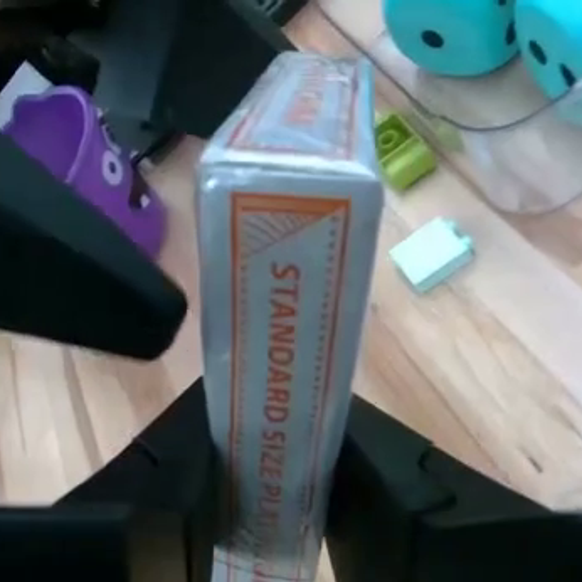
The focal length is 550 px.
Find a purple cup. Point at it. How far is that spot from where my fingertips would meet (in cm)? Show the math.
Where the fingertips would meet: pixel (267, 399), depth ≈ 10.9 cm
Purple cup: pixel (58, 132), depth ≈ 49.4 cm
Ahead = object depth - fingertip depth = 49.4 - 10.9 = 38.5 cm
Right of the fingertips ≈ -15.3 cm
Down from the fingertips ≈ -17.7 cm
Straight-line distance = √(ahead² + right² + down²) = √(38.5² + (-15.3)² + (-17.7)²) = 45.1 cm
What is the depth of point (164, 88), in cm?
13.5
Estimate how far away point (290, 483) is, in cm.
8.0
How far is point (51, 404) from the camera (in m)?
0.533
